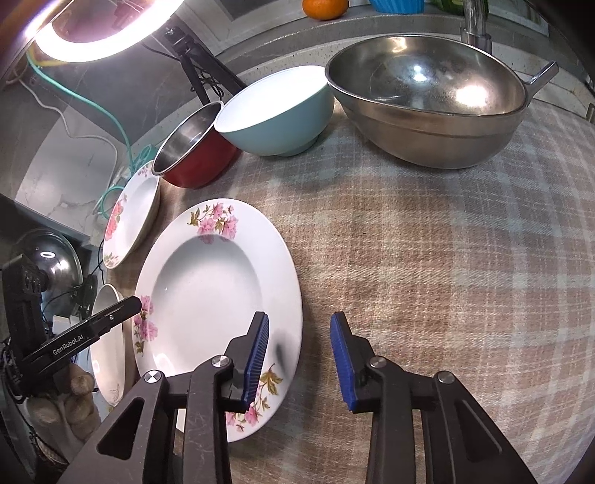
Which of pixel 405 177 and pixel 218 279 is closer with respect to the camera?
pixel 405 177

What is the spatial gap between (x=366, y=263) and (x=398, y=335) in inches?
1.98

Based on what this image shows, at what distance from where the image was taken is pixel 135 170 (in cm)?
41.9

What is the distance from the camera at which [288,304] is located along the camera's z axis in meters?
0.130

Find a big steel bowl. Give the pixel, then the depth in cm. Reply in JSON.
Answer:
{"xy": [428, 101], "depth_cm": 13.1}

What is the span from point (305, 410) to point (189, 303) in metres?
0.132

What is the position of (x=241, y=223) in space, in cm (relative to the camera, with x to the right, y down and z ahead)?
(-4.2, -2.6, 16.6)

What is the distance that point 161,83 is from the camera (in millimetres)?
311

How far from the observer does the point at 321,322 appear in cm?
14.6

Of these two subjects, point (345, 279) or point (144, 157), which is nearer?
point (345, 279)

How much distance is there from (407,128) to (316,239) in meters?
0.097

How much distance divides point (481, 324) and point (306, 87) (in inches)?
8.13

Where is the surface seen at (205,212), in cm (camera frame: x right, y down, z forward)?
(-8.2, -4.1, 18.8)

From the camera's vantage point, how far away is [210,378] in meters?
0.066

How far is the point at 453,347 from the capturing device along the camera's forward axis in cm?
10.8

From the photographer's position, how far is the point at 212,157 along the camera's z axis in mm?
200

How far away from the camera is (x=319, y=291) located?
152 mm

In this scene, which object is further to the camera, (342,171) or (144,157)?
(144,157)
